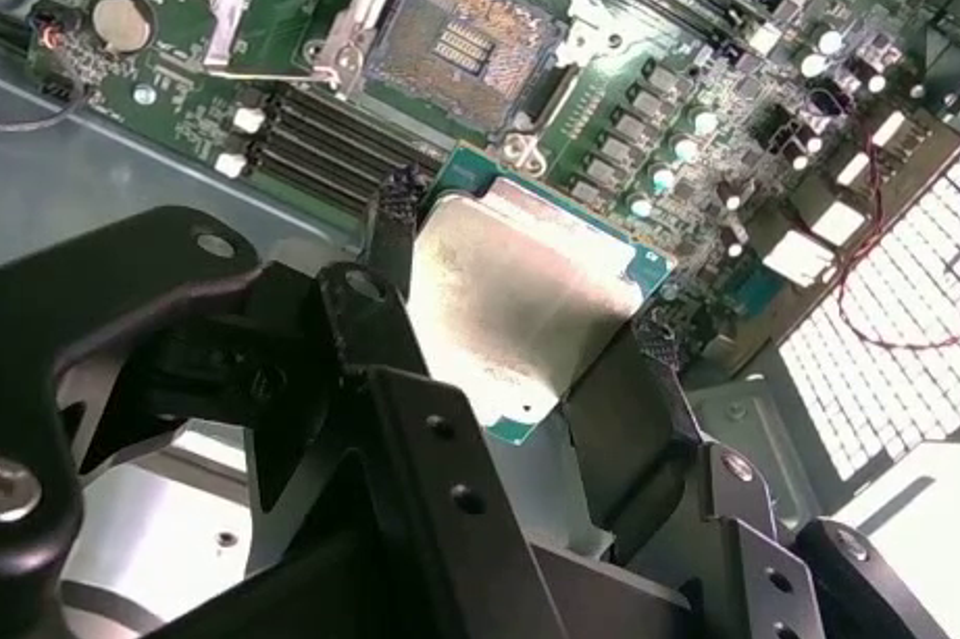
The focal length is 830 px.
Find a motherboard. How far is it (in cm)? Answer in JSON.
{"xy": [669, 34], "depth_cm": 29.7}
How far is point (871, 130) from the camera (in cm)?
30.3
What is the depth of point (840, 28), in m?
0.293
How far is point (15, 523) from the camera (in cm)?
6.2
